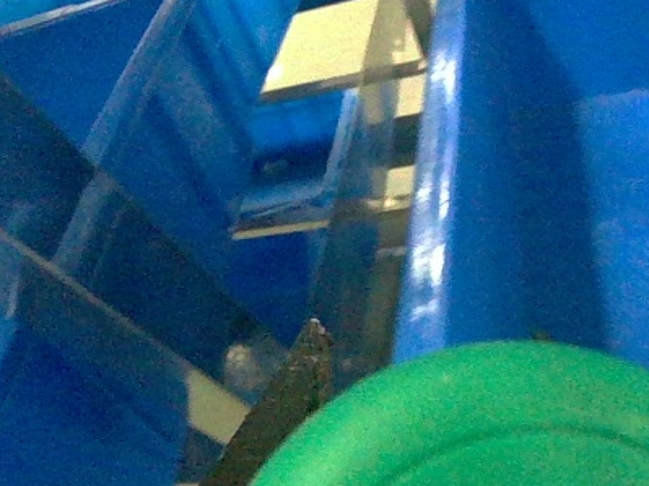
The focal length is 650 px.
front-most of the point at (142, 426), the point at (586, 220): The point at (142, 426).
true distance the green button located at (532, 480) to the point at (418, 155): 23.2 cm.
depth reading for the green button located at (532, 480): 6.6 cm.
shallower of the point at (418, 155) and the point at (548, 273): The point at (418, 155).
